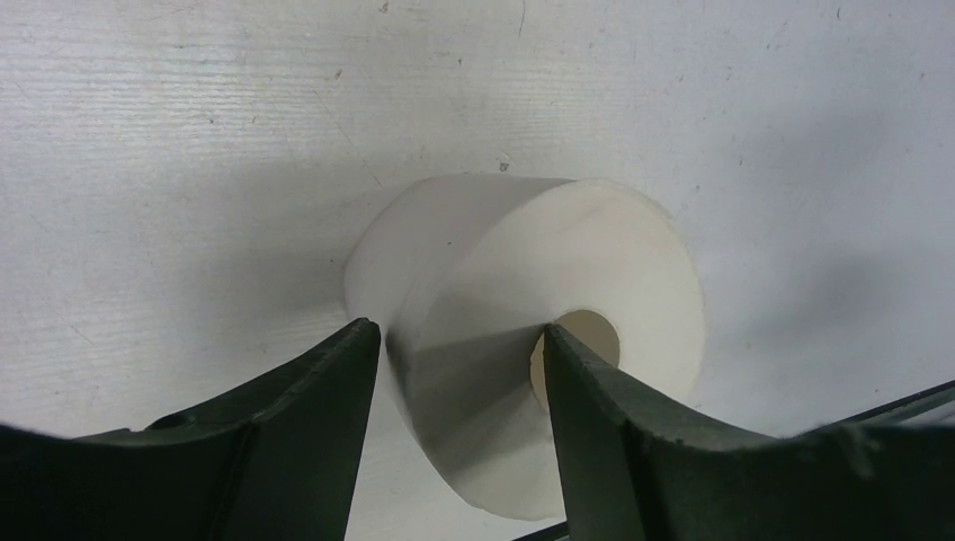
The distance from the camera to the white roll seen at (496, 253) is 13 centimeters.
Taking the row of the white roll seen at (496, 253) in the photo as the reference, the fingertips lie below it.
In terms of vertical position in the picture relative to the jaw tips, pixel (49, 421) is further down.
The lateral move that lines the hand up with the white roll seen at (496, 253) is 1 centimeter to the right.
